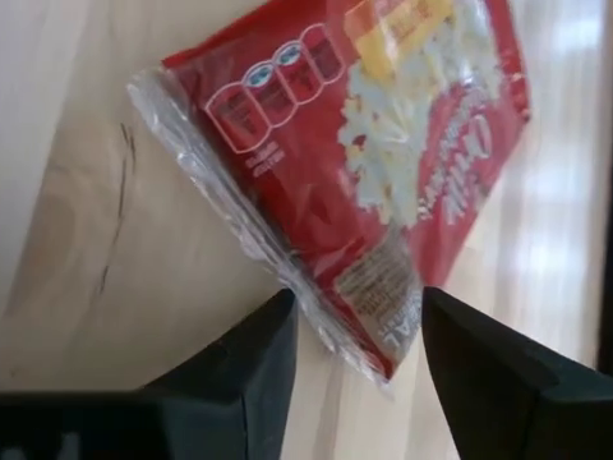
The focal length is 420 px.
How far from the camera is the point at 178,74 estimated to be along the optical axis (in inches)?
3.16

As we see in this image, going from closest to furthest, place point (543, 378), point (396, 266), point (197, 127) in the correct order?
point (543, 378)
point (197, 127)
point (396, 266)

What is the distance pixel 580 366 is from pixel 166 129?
0.086m

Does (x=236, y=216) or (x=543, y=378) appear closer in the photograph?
(x=543, y=378)

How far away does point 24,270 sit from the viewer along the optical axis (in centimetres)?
6.8

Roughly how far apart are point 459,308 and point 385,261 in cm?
2.9

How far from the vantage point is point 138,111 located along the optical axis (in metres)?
0.081

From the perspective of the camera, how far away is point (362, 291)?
107mm

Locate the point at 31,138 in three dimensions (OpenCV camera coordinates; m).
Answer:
(-0.045, -0.015, 0.069)

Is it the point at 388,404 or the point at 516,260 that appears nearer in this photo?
the point at 388,404

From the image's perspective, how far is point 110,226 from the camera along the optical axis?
77 mm

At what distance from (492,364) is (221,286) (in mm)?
58

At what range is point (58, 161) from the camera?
0.072m

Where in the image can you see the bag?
(354, 166)

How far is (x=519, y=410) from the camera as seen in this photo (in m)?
0.062

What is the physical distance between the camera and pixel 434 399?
0.162 metres

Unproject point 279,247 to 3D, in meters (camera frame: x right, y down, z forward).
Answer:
(-0.006, 0.004, 0.099)
